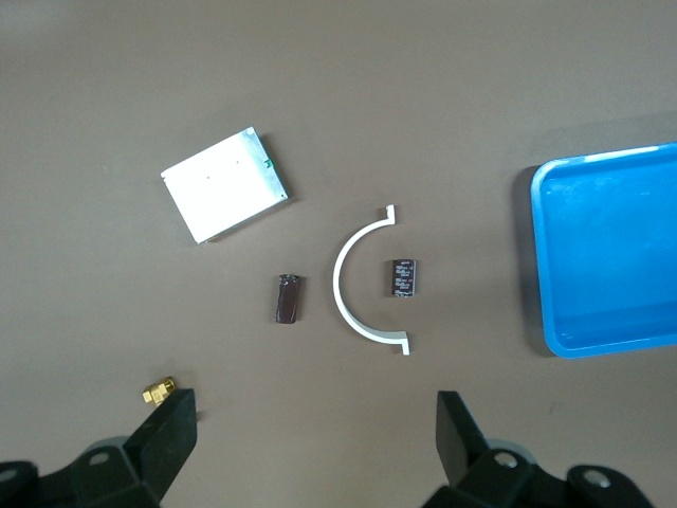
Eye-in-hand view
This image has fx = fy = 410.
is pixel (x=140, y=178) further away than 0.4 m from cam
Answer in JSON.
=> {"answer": true}
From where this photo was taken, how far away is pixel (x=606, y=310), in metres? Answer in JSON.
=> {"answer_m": 0.566}
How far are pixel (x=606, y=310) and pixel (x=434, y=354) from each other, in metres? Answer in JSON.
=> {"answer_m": 0.247}
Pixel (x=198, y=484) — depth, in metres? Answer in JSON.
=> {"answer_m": 0.587}
